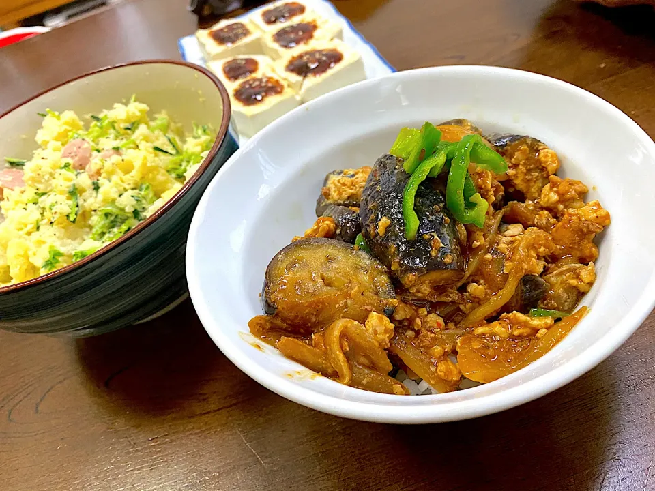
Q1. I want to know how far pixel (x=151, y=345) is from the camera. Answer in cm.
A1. around 30.8 centimeters

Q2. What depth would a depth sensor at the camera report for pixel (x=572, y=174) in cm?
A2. around 27.6 centimeters

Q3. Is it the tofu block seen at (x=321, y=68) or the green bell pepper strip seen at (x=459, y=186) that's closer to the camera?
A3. the green bell pepper strip

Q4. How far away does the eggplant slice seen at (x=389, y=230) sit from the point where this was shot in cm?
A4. around 25.7 centimeters

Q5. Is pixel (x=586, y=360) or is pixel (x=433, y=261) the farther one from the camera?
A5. pixel (x=433, y=261)

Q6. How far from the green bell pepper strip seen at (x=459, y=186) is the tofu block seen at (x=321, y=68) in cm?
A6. around 20.4 centimeters

